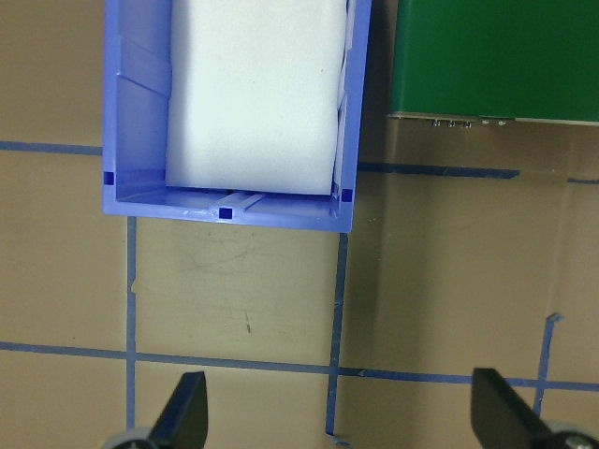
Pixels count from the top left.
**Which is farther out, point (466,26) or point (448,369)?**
Point (448,369)

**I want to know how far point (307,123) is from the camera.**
Approx. 434 mm

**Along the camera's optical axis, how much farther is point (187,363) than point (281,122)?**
Approx. 74 mm

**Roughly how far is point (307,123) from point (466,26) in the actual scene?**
Approx. 165 mm

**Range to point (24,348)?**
Approx. 517 mm

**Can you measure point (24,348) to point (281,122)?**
Approx. 408 mm

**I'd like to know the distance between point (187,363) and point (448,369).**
Approx. 302 mm

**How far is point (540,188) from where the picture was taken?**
Approx. 461 mm

